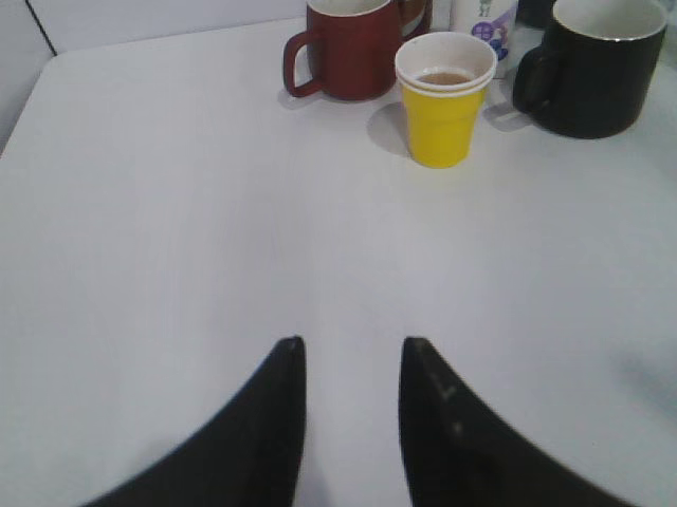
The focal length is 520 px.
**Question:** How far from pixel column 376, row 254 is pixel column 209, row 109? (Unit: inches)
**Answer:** 9.6 in

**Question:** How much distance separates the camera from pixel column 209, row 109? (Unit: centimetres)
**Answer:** 50.2 cm

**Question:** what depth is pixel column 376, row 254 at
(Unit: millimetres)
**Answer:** 364 mm

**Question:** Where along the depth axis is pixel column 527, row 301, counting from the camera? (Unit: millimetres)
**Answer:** 328 mm

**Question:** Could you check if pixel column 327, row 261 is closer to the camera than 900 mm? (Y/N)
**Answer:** Y

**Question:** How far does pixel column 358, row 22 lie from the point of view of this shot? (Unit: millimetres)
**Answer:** 433 mm

